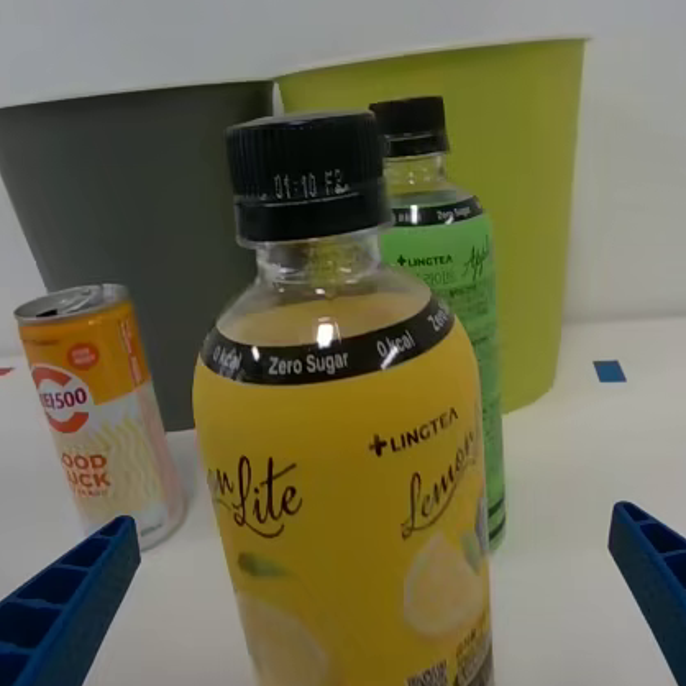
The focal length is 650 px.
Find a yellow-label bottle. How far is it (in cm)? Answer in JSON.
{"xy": [353, 537], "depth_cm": 12.2}
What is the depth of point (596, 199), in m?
0.54
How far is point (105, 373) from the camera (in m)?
0.30
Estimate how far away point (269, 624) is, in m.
0.14
